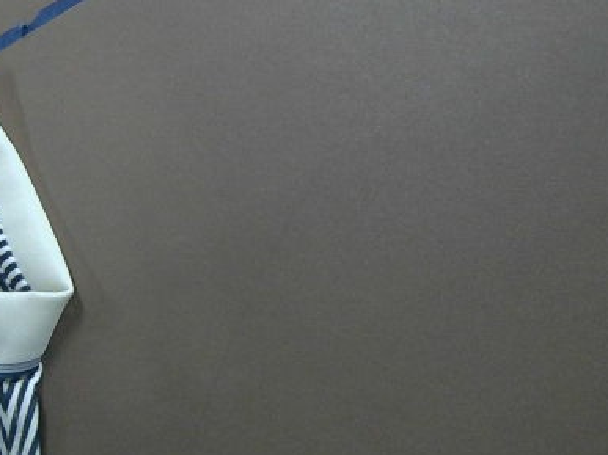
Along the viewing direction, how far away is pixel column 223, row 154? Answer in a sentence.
From the viewpoint of this photo, pixel column 223, row 154 is 338 millimeters away.
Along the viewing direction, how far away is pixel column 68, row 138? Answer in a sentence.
From the viewpoint of this photo, pixel column 68, row 138 is 368 millimeters away.
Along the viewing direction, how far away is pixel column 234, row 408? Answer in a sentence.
From the viewpoint of this photo, pixel column 234, row 408 is 307 millimeters away.
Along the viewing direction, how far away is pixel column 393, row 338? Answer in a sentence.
From the viewpoint of this photo, pixel column 393, row 338 is 296 millimeters away.
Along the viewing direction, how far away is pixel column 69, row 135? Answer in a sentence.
From the viewpoint of this photo, pixel column 69, row 135 is 368 millimeters away.
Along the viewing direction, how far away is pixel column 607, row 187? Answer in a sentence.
From the viewpoint of this photo, pixel column 607, row 187 is 286 millimeters away.
